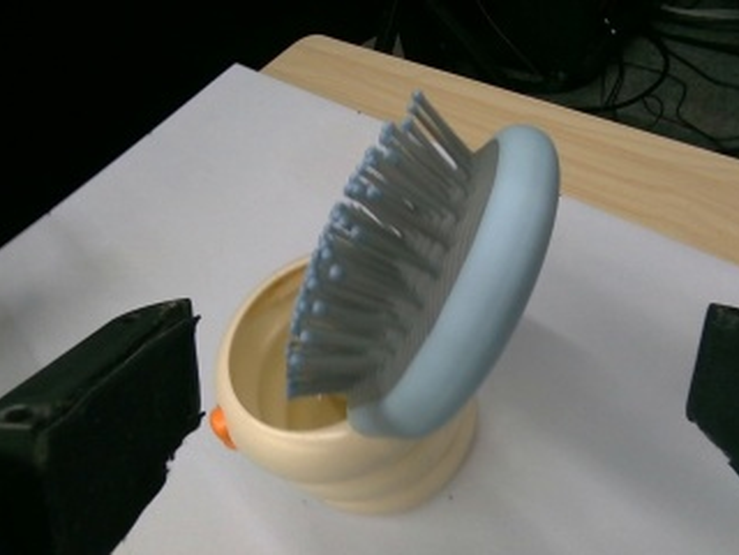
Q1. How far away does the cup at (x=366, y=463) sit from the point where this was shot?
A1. ~18.7 centimeters

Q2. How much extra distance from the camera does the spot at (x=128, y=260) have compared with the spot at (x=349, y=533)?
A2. ~17.2 centimeters

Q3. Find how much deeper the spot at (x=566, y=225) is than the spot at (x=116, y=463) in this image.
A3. ~24.6 centimeters

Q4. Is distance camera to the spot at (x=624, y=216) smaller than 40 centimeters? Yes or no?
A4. yes

